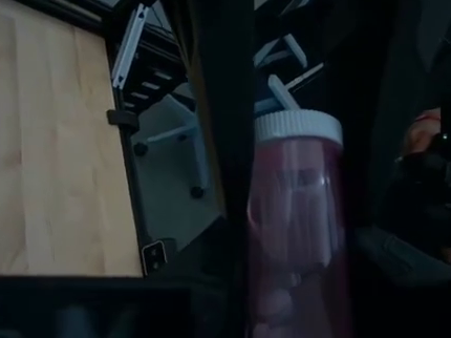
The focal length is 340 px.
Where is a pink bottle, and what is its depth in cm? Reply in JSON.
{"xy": [295, 223], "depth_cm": 7.4}
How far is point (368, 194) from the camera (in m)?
0.082
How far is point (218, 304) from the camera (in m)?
0.054
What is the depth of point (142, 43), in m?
0.702
